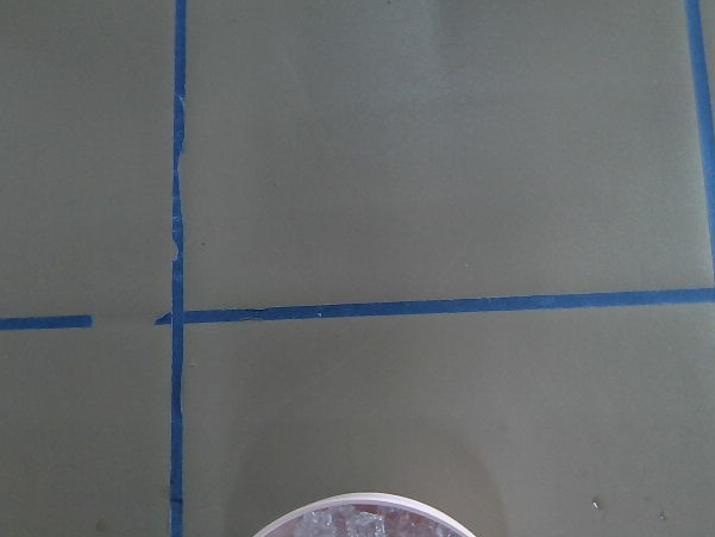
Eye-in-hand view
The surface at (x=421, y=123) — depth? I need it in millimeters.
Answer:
428 millimeters.
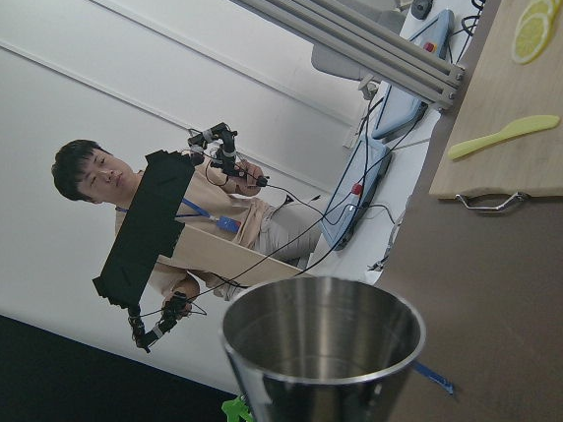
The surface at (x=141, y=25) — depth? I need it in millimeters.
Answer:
2513 millimeters.
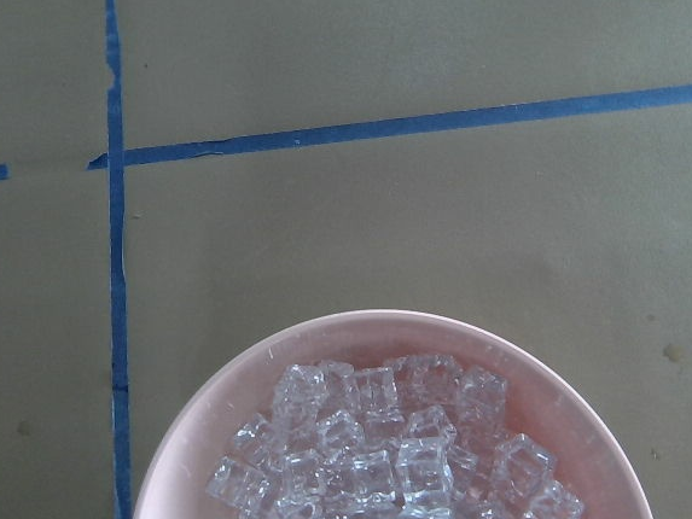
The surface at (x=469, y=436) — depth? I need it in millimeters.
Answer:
269 millimeters.
